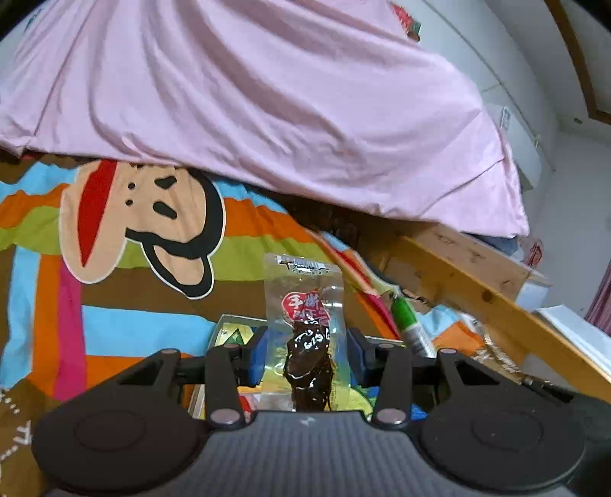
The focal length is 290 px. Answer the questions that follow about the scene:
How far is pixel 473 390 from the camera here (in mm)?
61

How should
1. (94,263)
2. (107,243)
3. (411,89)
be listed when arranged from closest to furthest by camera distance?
(94,263)
(107,243)
(411,89)

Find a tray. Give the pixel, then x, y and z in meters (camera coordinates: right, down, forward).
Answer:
[225, 321], at (-0.118, 0.081, 0.385)

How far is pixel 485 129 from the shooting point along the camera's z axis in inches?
25.09

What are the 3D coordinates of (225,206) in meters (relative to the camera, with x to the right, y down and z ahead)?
(-0.150, -0.105, 0.489)

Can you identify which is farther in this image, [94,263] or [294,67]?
[294,67]

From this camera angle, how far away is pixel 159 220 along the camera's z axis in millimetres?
401

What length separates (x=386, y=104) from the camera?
1.764ft

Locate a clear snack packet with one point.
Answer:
(306, 329)

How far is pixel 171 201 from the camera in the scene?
432 millimetres

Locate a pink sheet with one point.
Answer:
[267,115]

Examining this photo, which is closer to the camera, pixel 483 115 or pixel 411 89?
pixel 411 89

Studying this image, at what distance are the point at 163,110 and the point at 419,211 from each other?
0.613 metres

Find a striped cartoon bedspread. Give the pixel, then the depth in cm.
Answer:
(115, 237), 34.5 cm

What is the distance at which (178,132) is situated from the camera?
1.558 ft

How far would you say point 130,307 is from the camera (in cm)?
31.0

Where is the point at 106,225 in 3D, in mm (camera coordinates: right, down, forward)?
(-306, -60, 345)

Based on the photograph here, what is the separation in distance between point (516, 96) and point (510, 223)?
1.451 metres

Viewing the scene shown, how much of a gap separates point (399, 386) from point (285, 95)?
0.570 meters

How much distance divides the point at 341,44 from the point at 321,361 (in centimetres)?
65.6

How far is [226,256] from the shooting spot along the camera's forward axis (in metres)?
0.441
